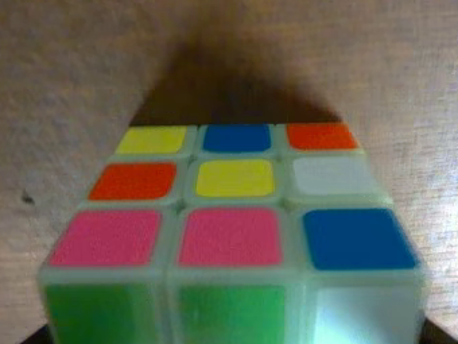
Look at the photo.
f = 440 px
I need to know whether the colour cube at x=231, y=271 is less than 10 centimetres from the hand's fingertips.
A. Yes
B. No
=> A
